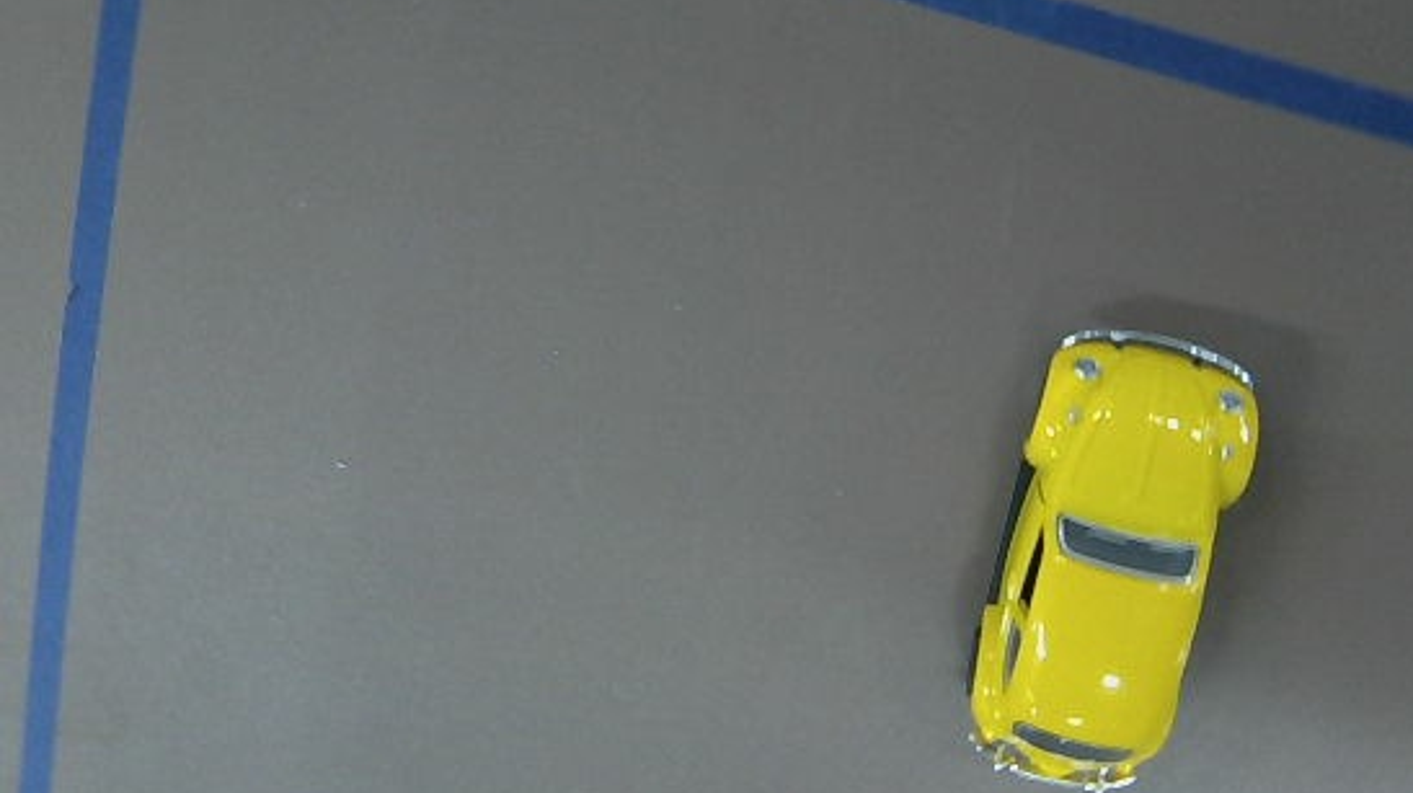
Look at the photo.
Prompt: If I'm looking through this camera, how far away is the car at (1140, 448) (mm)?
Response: About 264 mm.

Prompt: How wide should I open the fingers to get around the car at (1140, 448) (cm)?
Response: I'd say 4.7 cm.

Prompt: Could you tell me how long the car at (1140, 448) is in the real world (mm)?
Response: Best guess, 105 mm.

